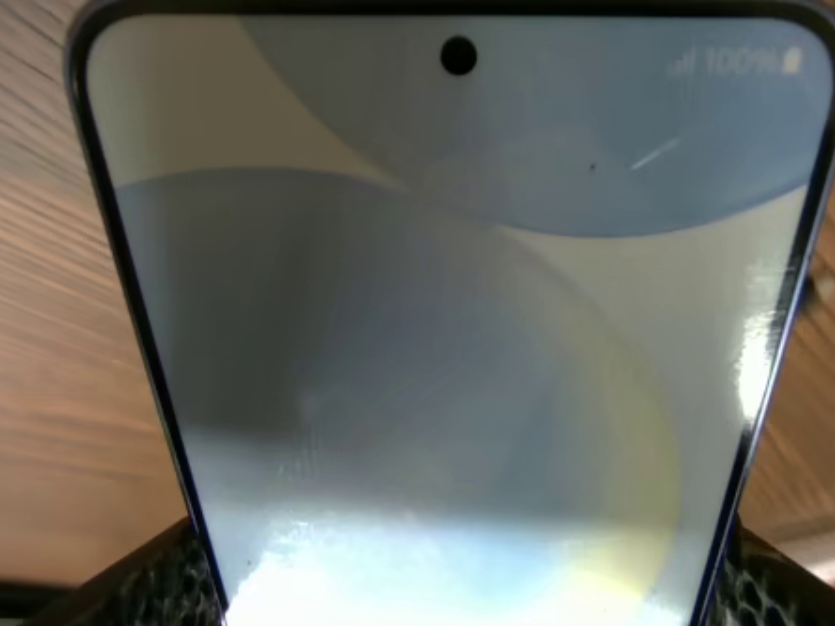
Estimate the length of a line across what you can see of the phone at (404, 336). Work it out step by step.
Real size ≈ 7.5 cm
Opposite edges: (139, 336), (785, 336)
Size in the image = 785 - 139 = 646 px
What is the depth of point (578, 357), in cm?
7.1
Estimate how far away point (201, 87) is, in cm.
6.0
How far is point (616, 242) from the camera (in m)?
0.06
